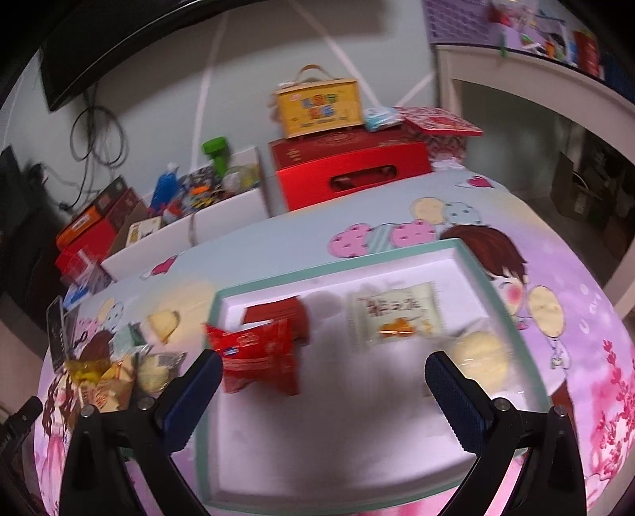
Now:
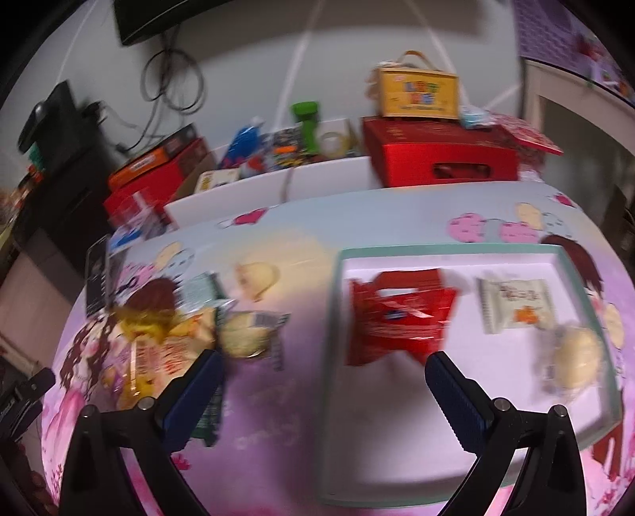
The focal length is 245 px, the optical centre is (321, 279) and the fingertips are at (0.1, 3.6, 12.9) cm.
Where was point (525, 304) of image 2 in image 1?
[398, 316]
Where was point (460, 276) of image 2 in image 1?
[331, 296]
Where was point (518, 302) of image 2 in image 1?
[389, 316]
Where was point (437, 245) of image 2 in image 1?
[308, 270]
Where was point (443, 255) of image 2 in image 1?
[312, 278]
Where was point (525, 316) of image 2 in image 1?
[399, 328]
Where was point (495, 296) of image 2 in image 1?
[362, 313]
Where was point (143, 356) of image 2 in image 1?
[87, 397]
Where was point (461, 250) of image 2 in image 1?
[334, 269]
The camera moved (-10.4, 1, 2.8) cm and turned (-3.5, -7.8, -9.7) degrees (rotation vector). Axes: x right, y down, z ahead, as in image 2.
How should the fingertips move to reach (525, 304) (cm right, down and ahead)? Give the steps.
Match in image 1: (398, 316)
Lens distortion: too large to triangulate
Estimated depth ≈ 17.3 cm
Right of the camera ≈ 19.6 cm
Down from the camera ≈ 2.3 cm
Offset = (right, down, depth) − fingertips = (19.6, 2.3, 17.3) − (0.1, 3.6, 12.9) = (19.5, -1.3, 4.4) cm
Between the fingers? no
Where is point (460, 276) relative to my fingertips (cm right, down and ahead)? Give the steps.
Match in image 1: (331, 296)
Lens distortion: too large to triangulate
Estimated depth ≈ 23.3 cm
Right of the camera ≈ 14.9 cm
Down from the camera ≈ -0.4 cm
Offset = (right, down, depth) − fingertips = (14.9, -0.4, 23.3) − (0.1, 3.6, 12.9) = (14.8, -4.0, 10.4) cm
Between the fingers? no
